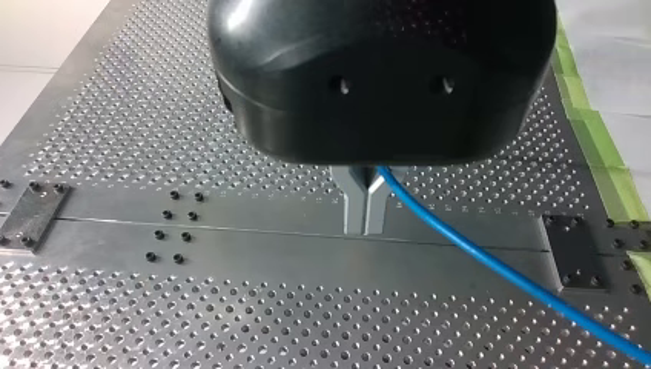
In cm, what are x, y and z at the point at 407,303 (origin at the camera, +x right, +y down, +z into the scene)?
(8.1, 11.0, 49.0)

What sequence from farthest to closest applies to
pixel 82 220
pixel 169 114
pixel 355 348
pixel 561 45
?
1. pixel 561 45
2. pixel 169 114
3. pixel 82 220
4. pixel 355 348

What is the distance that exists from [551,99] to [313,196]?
414 mm

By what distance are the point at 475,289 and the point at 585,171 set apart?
256 millimetres

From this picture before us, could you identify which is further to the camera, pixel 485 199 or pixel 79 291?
pixel 485 199

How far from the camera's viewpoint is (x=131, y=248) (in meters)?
0.524

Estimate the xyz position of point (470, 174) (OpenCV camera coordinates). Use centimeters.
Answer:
(18.3, -3.2, 61.1)

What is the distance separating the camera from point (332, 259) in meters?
0.521

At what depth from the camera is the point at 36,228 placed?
1.751 ft

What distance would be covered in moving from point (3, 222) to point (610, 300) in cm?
68.4

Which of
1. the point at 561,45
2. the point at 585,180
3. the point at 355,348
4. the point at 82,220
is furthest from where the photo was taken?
the point at 561,45

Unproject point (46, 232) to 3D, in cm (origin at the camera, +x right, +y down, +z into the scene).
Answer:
(-32.4, 3.9, 53.5)

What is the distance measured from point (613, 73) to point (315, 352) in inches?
26.98

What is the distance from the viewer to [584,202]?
586mm

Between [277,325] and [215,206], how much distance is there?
0.175 metres

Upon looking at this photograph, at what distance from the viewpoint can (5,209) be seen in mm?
555

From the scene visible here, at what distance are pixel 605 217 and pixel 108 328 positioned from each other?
22.60 inches

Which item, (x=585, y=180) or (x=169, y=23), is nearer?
(x=585, y=180)

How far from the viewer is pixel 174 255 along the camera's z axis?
51.5 centimetres

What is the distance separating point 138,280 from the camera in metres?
0.498

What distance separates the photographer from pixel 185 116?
2.215ft

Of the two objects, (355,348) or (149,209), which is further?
(149,209)

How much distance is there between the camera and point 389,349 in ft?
1.492
